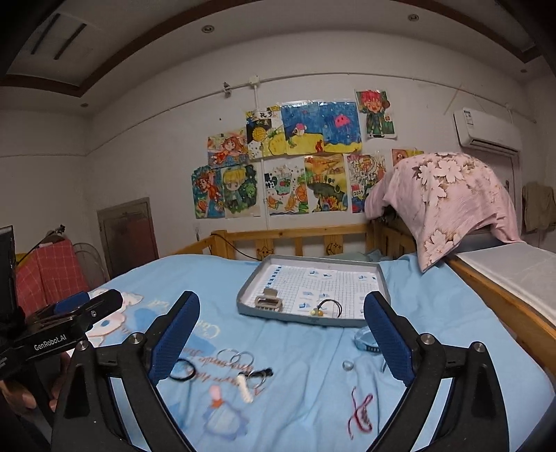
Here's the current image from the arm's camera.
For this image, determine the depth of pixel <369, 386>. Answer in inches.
9.6 in
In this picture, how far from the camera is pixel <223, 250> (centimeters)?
141.8 cm
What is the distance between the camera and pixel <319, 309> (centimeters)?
47.8 cm
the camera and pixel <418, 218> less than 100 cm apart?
yes
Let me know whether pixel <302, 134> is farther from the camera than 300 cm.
no
